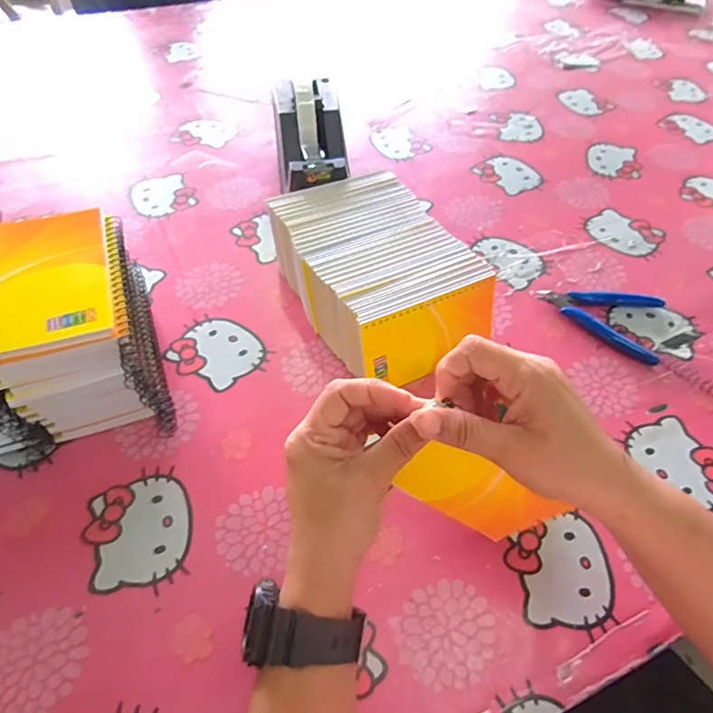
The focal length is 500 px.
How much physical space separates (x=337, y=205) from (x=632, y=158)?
46.2 cm

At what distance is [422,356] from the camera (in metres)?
0.441

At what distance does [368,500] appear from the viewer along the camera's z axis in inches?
10.58

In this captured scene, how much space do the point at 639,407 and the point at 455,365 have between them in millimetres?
260

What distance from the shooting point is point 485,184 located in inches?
24.95

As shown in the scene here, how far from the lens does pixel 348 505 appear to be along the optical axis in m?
0.266

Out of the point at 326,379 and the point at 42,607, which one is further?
the point at 326,379

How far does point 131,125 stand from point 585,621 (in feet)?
2.579

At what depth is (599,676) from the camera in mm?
324

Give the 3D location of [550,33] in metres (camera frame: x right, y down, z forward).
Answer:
(0.360, -0.599, 0.925)

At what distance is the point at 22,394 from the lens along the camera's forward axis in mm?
341

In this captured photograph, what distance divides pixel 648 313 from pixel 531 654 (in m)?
0.348

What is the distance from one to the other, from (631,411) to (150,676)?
420mm

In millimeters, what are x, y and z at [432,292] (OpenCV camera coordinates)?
(63, -53, 415)

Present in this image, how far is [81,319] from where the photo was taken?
13.10 inches

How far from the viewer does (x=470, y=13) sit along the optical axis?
0.955 meters

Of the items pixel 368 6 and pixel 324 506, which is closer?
pixel 324 506

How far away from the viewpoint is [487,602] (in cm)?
34.6

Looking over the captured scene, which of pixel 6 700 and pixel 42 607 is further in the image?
pixel 42 607

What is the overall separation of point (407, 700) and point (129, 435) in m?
0.283

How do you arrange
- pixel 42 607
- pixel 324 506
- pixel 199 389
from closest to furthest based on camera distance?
pixel 324 506
pixel 42 607
pixel 199 389

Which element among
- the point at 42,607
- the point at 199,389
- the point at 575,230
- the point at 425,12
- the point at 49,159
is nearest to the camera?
the point at 42,607

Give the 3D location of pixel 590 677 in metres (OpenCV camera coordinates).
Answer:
(0.151, 0.207, 0.323)
